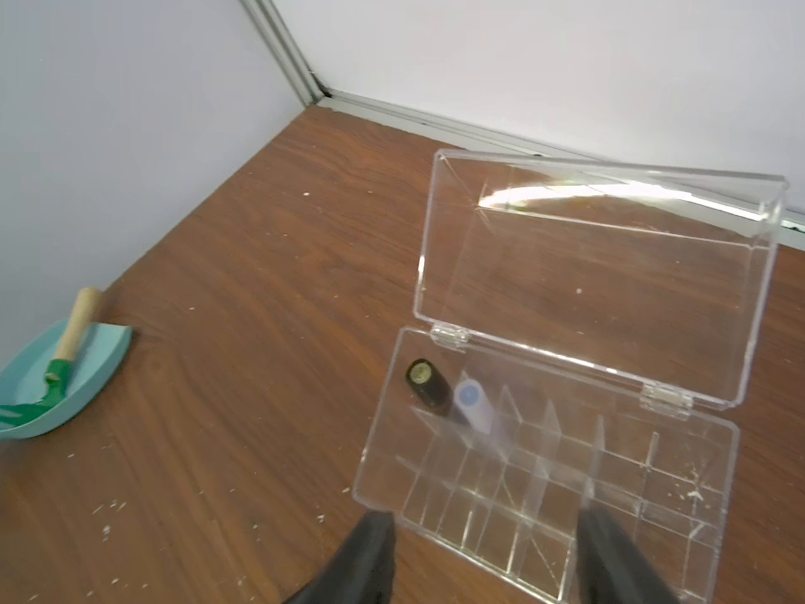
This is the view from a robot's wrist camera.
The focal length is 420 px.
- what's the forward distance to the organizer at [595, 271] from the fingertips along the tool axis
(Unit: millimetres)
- about 273 mm
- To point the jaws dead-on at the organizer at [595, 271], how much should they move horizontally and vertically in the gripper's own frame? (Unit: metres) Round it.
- 0.11 m to the right and 0.06 m down
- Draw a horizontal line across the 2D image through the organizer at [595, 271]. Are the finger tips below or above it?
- below
